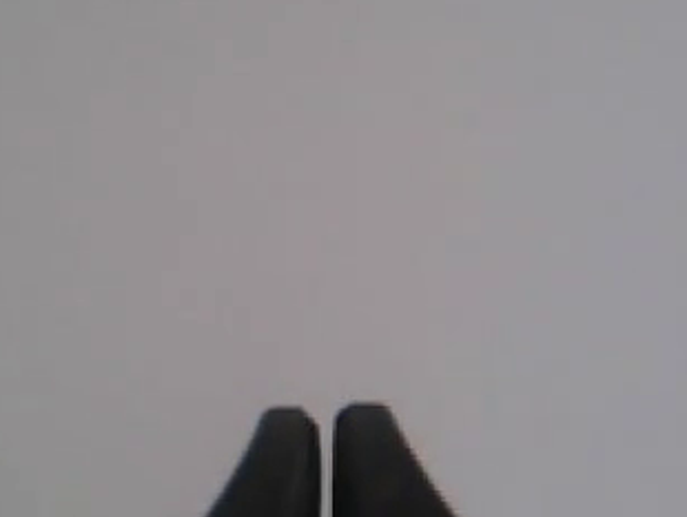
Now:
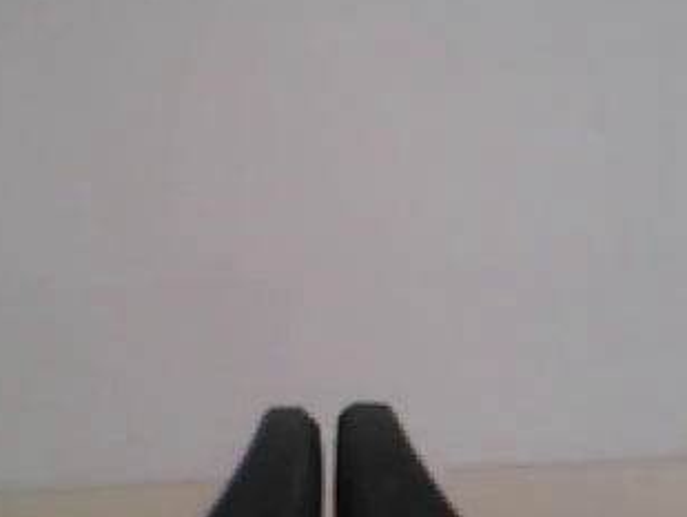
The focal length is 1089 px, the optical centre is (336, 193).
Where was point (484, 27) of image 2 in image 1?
[610, 473]
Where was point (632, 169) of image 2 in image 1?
out of view
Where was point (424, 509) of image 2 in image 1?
on the gripper
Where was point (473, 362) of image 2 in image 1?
out of view
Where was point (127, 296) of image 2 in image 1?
out of view
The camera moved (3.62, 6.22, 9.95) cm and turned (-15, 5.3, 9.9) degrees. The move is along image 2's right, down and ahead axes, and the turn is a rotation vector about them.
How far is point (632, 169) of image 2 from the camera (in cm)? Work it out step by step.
In image 1: out of view, so can't triangulate
Estimated depth: about 68.4 cm
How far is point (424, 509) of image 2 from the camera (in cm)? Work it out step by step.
In image 1: it moves with the camera, so can't triangulate
Estimated depth: about 9.2 cm
